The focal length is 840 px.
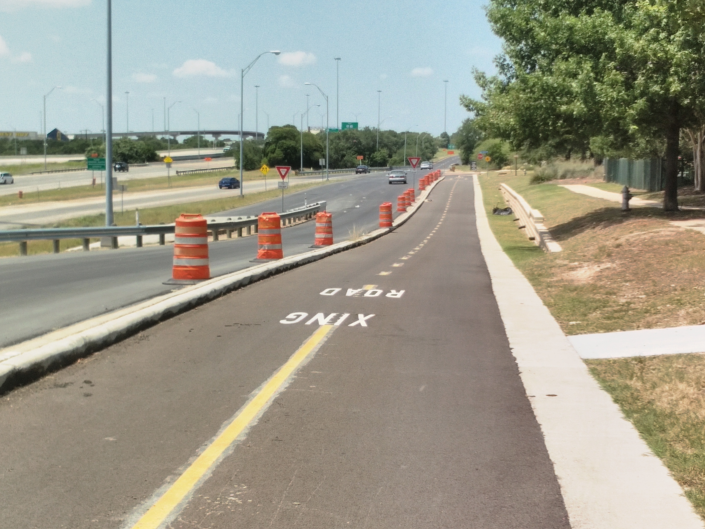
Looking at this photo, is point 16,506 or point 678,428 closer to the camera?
point 16,506

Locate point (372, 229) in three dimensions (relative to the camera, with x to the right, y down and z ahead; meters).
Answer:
(0.97, -1.73, 41.39)

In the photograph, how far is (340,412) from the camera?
6.71 m

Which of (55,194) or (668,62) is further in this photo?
(55,194)

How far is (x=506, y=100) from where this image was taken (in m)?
24.7

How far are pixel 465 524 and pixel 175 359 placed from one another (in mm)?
4734

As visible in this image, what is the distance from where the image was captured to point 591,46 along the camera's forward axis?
928 inches

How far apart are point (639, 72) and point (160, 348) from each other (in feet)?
58.3

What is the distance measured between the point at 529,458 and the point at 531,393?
6.20 feet

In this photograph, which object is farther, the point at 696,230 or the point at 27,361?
the point at 696,230

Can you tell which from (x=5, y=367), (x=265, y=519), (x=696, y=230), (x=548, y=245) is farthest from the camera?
(x=548, y=245)

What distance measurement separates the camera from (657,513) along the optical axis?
4781mm

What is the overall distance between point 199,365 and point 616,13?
67.7 feet

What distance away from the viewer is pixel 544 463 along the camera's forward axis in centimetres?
561

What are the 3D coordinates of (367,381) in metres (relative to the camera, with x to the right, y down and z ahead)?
(0.14, 1.08, 7.76)

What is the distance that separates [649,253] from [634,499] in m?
11.9

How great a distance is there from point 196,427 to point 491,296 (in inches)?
341

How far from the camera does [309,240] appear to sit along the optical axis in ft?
114

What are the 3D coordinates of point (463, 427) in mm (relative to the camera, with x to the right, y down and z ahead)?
(850, 1248, 6398)

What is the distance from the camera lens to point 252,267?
17061mm

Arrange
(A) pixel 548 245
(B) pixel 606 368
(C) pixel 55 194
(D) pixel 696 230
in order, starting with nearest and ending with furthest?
(B) pixel 606 368 → (D) pixel 696 230 → (A) pixel 548 245 → (C) pixel 55 194

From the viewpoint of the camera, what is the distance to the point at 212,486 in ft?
16.5

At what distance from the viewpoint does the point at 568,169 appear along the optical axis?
67452mm
